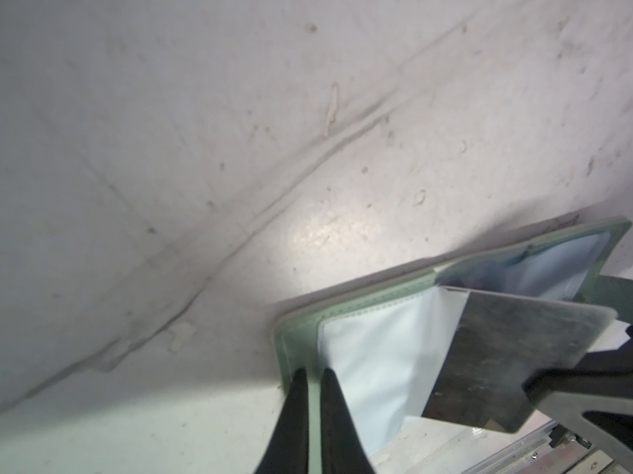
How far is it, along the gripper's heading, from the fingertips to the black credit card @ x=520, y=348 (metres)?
0.011

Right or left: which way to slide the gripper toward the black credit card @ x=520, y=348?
right

